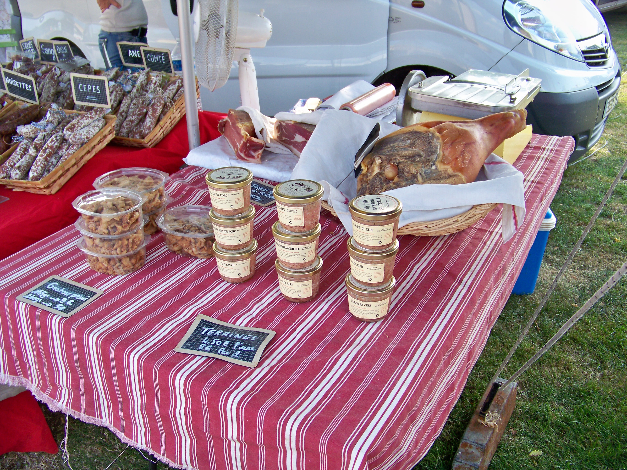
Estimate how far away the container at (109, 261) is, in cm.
123.0
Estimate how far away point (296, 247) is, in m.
1.026
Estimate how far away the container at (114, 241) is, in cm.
121.1
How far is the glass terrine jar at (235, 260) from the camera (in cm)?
116.4
